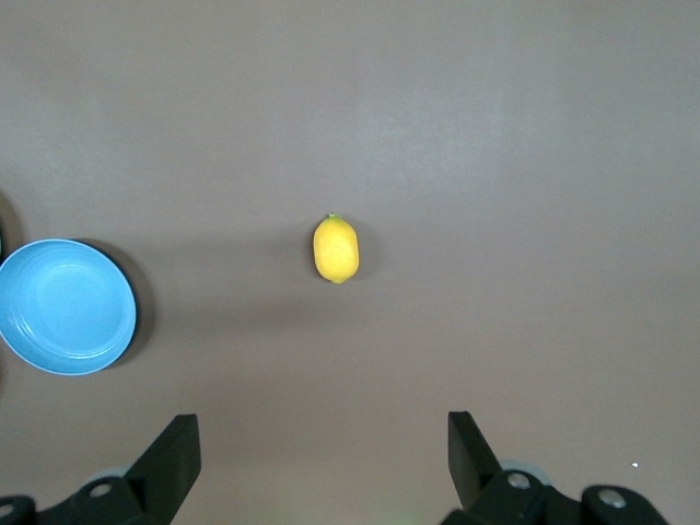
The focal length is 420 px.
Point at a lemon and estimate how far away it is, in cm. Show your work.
Position in the image: (336, 252)
Edge pixels: (335, 214), (335, 282)
Size in the image = 282 - 214 = 68 px
Physical size ≈ 8.9 cm
Depth = focal length × physical size / size in the image = 420 × 8.9 / 68 = 55.0 cm
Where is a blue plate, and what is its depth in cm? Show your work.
Position in the image: (67, 298)
Edge pixels: (68, 240), (68, 374)
Size in the image = 374 - 240 = 134 px
Physical size ≈ 19.5 cm
Depth = focal length × physical size / size in the image = 420 × 19.5 / 134 = 61.1 cm
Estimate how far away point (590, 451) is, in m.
0.66
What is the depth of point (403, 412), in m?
0.65
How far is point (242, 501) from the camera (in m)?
0.67
